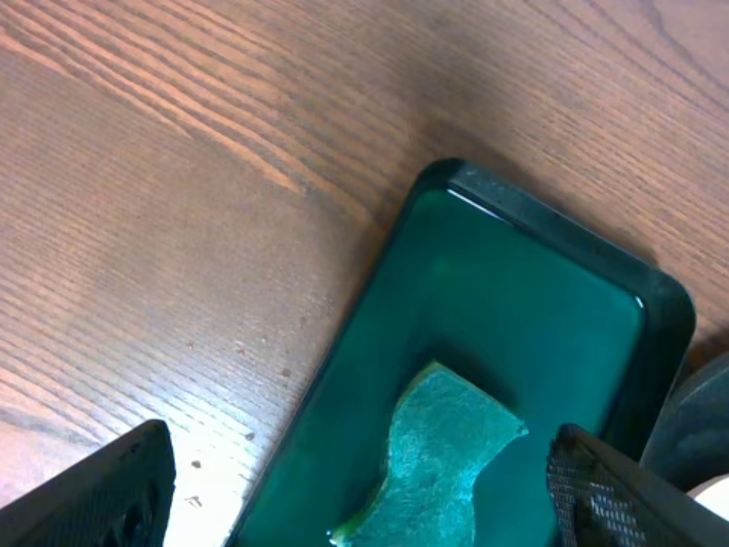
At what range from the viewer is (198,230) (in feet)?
0.964

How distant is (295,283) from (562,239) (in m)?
0.168

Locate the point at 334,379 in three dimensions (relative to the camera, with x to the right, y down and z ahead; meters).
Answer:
(-0.018, 0.062, 0.291)

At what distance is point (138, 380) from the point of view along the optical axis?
0.281 m

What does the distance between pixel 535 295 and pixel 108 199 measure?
267 millimetres

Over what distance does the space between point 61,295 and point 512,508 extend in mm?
293

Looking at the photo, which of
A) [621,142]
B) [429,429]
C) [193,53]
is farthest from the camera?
[621,142]

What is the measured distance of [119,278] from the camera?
0.285 meters

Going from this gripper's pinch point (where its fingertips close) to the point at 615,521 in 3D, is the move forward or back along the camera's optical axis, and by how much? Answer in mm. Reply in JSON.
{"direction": "back", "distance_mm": 23}

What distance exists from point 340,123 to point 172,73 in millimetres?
108

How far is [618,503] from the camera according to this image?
0.071 m

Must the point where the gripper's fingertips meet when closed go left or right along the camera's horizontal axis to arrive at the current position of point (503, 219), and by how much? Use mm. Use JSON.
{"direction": "right", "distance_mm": 89}

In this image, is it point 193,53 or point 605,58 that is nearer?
point 193,53

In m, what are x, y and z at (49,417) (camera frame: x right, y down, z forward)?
(-0.176, 0.080, 0.273)

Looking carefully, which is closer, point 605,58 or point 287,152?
point 287,152

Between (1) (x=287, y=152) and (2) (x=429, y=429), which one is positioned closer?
(2) (x=429, y=429)

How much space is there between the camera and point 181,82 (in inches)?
11.89

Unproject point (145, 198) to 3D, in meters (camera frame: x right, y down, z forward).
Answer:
(-0.130, -0.045, 0.292)

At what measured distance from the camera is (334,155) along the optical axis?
31.0 cm

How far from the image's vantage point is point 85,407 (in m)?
0.275

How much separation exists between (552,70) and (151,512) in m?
0.351

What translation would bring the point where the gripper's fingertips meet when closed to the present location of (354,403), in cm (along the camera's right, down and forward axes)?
(-0.5, 4.3, 19.7)

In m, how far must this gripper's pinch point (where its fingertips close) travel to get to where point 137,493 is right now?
0.039

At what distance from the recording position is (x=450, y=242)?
309mm

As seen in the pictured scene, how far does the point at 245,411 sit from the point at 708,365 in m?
0.292

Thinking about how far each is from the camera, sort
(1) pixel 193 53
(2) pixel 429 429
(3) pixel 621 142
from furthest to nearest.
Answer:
(3) pixel 621 142 → (1) pixel 193 53 → (2) pixel 429 429

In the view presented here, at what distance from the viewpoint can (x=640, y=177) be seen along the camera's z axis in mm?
337
